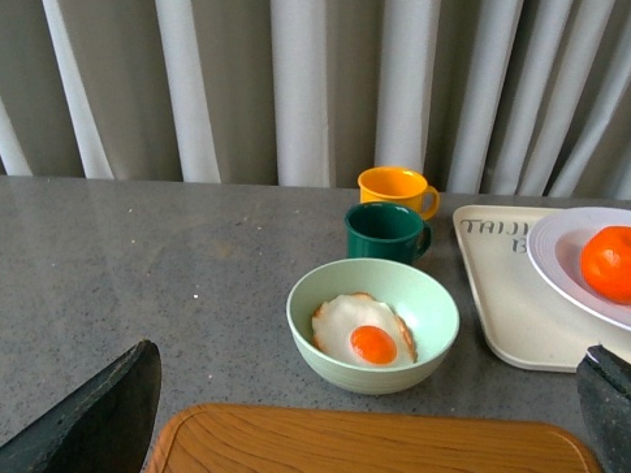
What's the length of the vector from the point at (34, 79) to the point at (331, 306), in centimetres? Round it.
51
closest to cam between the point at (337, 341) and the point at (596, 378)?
point at (596, 378)
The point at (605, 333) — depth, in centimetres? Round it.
46
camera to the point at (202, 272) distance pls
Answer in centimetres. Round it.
53
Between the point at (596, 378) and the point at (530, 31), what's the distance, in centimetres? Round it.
58
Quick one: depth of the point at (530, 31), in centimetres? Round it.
58
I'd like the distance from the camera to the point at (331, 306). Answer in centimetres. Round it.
44
